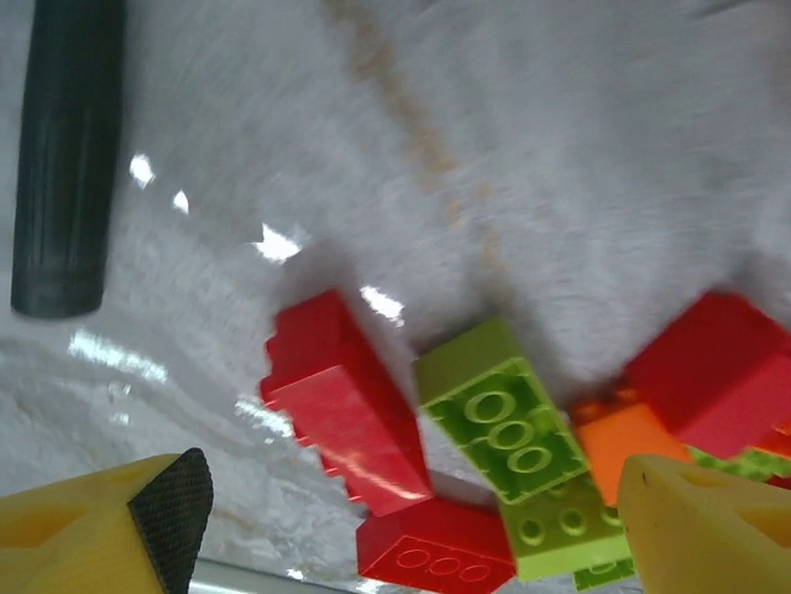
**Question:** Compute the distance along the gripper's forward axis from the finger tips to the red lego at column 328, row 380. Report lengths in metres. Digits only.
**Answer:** 0.025

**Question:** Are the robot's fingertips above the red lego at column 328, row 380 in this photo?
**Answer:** no

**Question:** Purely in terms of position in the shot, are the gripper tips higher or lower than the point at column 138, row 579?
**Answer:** higher

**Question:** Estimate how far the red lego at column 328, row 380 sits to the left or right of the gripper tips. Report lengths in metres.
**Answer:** left: 0.019

